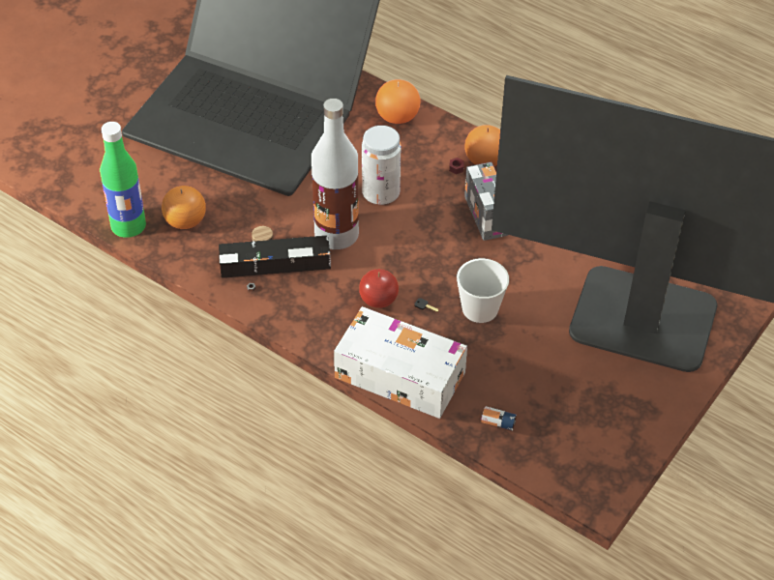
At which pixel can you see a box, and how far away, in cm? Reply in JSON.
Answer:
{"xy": [482, 197], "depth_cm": 258.5}

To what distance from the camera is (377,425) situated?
310.7 cm

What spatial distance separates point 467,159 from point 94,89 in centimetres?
71.6

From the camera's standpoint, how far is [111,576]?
9.455 ft

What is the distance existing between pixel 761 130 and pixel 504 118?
5.149ft

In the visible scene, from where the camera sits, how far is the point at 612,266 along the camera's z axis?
2591 millimetres

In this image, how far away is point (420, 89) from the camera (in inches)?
147.60

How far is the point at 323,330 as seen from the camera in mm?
2498

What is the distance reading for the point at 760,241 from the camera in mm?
2291

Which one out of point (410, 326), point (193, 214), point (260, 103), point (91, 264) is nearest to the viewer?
point (410, 326)

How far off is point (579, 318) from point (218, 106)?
0.80 metres

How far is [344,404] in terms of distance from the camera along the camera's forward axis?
314.1 cm

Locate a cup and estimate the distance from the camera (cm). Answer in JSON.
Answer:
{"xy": [482, 288], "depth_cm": 253.3}

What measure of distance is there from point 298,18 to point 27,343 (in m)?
0.96

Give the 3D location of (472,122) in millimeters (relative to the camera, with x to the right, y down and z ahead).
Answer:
(206, -404, 3676)

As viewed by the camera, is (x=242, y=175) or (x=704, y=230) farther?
(x=242, y=175)

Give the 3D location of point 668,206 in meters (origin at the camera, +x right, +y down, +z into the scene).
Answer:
(0.422, -0.126, 2.298)

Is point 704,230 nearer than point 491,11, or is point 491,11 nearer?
point 704,230

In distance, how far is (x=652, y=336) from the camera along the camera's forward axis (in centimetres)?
248.1
